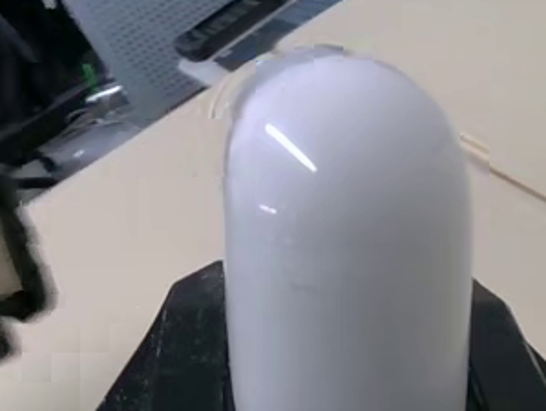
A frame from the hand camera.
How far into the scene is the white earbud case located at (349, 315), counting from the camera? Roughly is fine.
I'd estimate 6 centimeters.
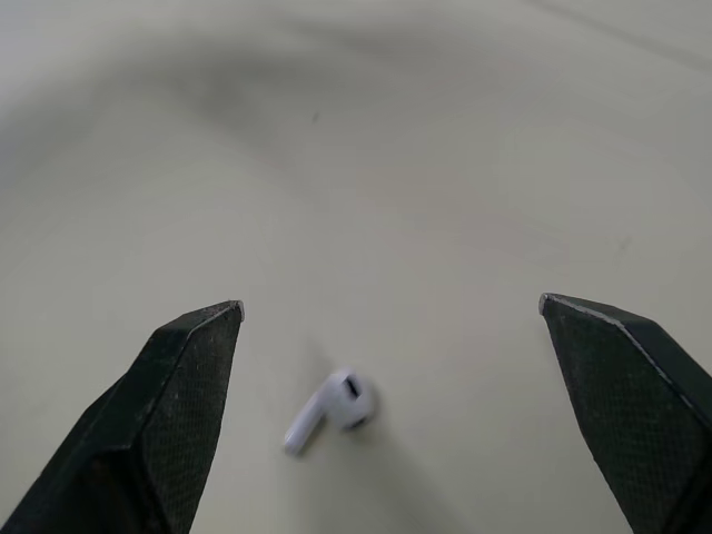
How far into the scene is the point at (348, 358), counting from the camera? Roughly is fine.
I'd estimate 14 centimeters.
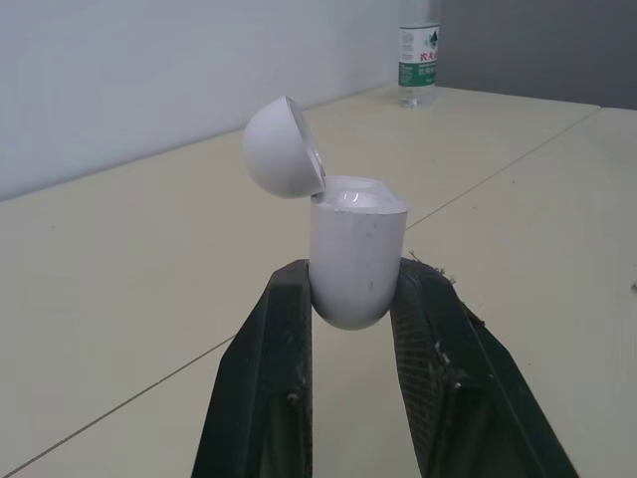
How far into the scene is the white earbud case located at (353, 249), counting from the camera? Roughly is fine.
I'd estimate 8 centimeters.
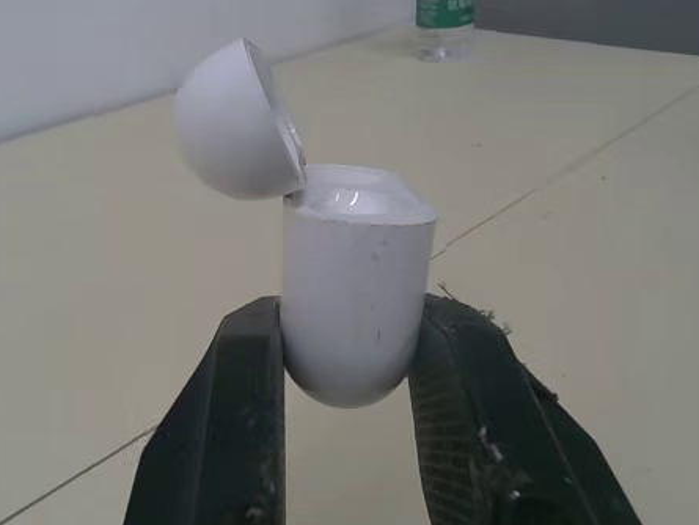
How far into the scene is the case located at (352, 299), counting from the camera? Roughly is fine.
I'd estimate 8 centimeters.
